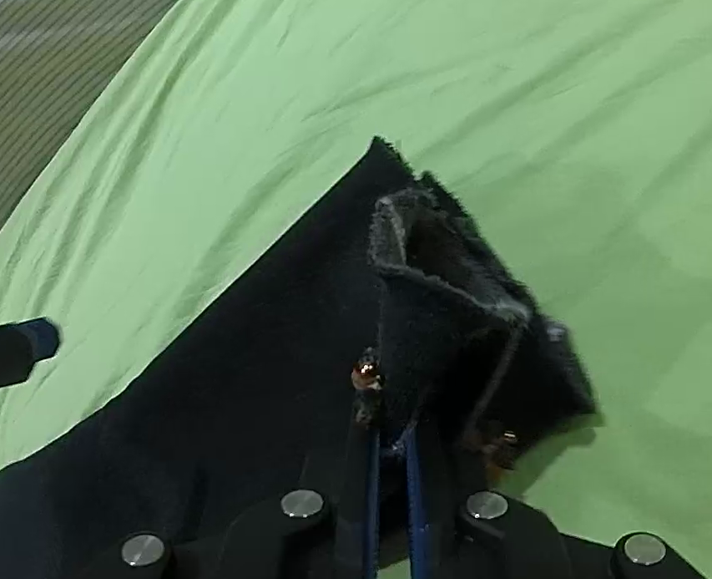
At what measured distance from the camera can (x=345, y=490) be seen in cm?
8.6

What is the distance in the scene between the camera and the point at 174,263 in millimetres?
304

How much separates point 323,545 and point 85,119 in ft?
1.720

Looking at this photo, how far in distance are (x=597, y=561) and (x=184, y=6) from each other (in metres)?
0.559

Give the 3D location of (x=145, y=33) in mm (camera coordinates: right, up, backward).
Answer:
(-235, 277, -484)

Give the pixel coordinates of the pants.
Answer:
(436, 305)

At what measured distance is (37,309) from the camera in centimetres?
39.5

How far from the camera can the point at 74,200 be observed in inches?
16.60

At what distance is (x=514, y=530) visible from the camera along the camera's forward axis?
0.233 feet

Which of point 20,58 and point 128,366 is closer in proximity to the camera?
point 128,366

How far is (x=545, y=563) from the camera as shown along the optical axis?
2.48 inches

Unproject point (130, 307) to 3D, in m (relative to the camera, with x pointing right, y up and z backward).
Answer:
(-0.148, -0.012, -0.316)

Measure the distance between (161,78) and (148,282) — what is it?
0.224m

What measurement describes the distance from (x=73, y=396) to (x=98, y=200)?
6.89 inches

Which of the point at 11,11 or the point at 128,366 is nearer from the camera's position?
the point at 128,366

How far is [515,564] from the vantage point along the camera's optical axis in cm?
6.4

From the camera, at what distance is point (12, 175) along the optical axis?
49.2cm
